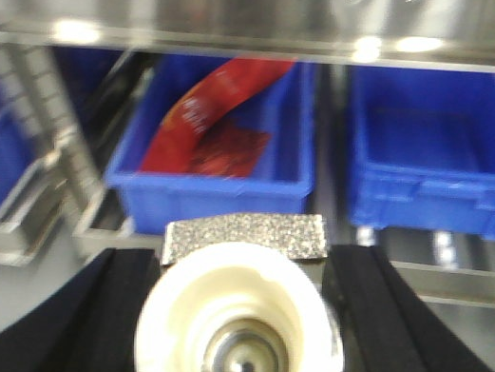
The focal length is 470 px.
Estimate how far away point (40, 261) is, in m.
1.033
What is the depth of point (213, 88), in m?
1.020
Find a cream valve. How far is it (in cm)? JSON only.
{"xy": [240, 320], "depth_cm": 10.8}
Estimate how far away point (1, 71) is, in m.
0.707
